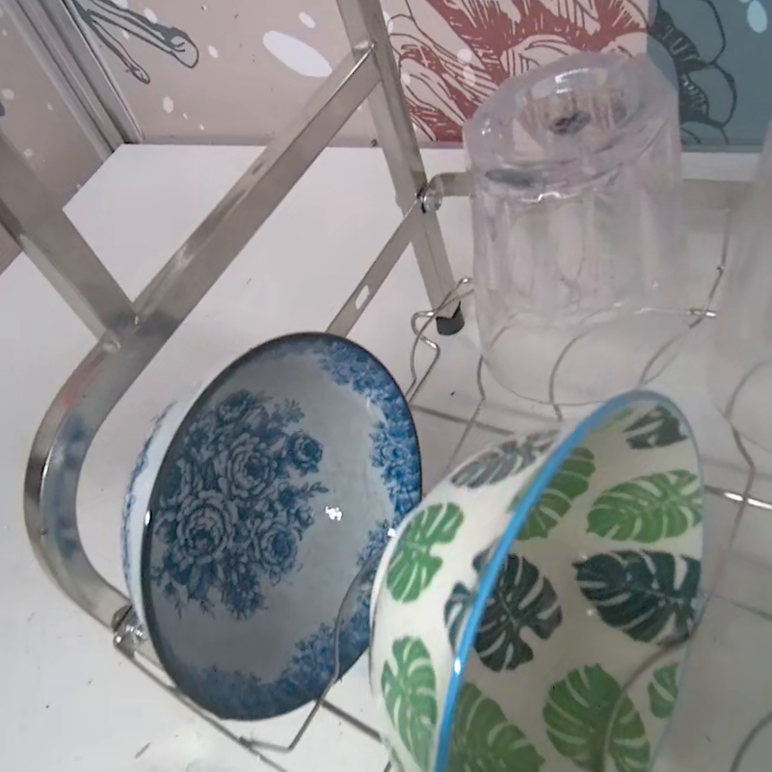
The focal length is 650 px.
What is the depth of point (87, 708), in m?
0.32
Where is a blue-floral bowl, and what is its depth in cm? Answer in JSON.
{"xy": [279, 470], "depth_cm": 24.9}
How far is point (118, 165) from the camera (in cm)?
65.8
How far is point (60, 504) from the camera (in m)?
0.20
